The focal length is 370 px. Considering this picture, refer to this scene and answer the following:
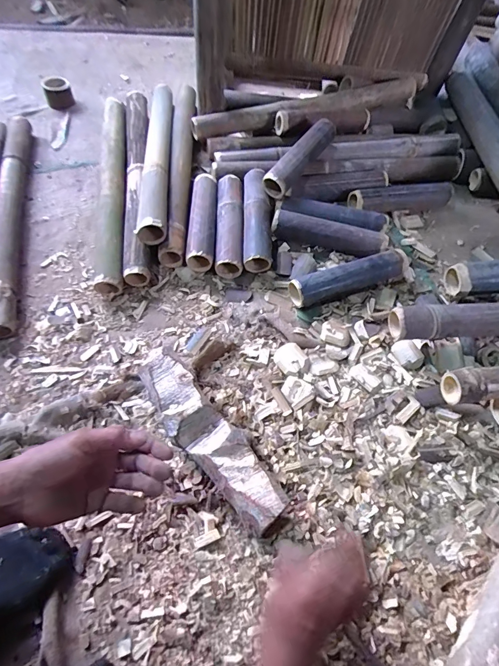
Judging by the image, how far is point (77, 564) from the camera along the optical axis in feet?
1.758

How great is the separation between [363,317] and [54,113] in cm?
102.7

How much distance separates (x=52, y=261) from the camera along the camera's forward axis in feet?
2.593

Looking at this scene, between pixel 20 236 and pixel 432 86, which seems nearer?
pixel 20 236

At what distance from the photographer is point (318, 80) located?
1.145m

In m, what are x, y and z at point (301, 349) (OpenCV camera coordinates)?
(0.102, 0.031, 0.727)

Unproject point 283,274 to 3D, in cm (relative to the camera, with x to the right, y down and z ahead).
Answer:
(7.6, -12.8, 82.1)

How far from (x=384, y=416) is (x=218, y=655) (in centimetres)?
43.8

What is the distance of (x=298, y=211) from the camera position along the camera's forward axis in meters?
0.846

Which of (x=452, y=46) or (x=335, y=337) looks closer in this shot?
(x=335, y=337)

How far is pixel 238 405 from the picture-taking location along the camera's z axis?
0.664 m

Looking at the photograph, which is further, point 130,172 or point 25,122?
point 25,122

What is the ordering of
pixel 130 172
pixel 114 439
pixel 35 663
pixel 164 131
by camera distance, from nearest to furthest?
pixel 114 439, pixel 35 663, pixel 130 172, pixel 164 131

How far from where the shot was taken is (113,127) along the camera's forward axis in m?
0.936

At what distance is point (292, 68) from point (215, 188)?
53.8 centimetres

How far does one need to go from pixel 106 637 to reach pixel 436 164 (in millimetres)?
1194

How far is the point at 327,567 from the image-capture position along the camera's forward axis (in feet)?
1.444

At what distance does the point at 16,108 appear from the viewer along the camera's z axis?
41.06 inches

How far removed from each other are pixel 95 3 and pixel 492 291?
6.607 feet

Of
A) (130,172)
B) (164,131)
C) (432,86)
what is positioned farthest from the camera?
(432,86)

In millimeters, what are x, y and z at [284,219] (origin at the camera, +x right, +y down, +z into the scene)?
(77, -248, 817)

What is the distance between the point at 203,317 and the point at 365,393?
0.344 meters

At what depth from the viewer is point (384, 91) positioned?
100.7cm
